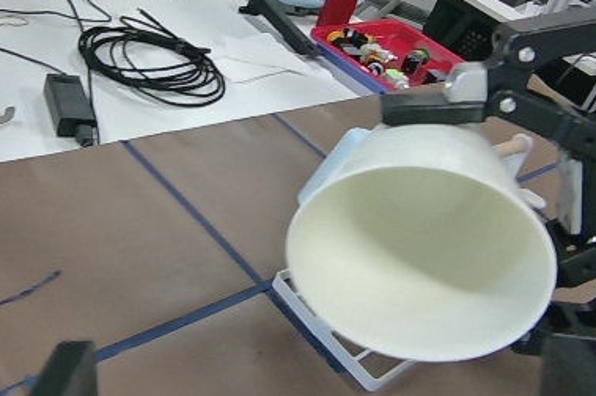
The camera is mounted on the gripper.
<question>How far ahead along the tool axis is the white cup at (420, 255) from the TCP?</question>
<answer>13.8 cm</answer>
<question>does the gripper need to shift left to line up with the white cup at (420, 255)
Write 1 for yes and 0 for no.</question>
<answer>0</answer>
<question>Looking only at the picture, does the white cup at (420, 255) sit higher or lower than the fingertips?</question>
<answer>higher</answer>
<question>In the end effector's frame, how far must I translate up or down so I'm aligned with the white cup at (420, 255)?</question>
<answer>down by 2.5 cm</answer>
